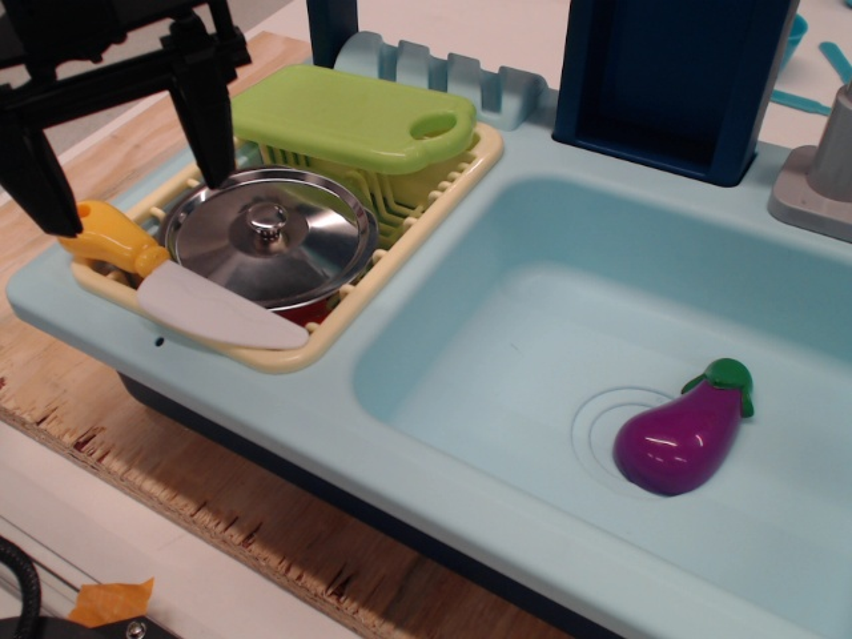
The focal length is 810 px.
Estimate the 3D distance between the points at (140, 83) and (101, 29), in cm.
2.4
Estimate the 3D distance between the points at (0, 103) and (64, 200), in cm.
3.9
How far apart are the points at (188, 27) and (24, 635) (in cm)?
20.5
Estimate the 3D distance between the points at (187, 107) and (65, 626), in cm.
17.5
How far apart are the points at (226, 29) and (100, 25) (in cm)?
4.1
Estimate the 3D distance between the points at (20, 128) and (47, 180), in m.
0.020
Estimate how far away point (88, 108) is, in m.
0.262
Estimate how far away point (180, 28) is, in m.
0.262
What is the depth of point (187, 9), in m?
0.252
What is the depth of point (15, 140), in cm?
25.0
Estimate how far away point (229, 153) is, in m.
0.287
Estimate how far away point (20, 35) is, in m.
0.233
